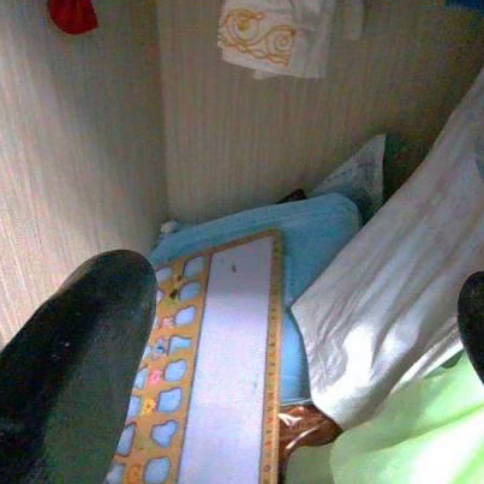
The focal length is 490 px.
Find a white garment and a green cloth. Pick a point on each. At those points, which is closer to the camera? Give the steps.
White garment: pixel (279, 10), depth: about 34.6 cm
Green cloth: pixel (428, 472), depth: about 31.1 cm
Comparison: 31.1 < 34.6
Answer: green cloth
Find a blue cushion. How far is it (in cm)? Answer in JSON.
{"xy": [316, 226], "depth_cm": 57.3}
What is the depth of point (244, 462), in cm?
43.6
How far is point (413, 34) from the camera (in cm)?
50.9
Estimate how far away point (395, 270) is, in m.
0.46
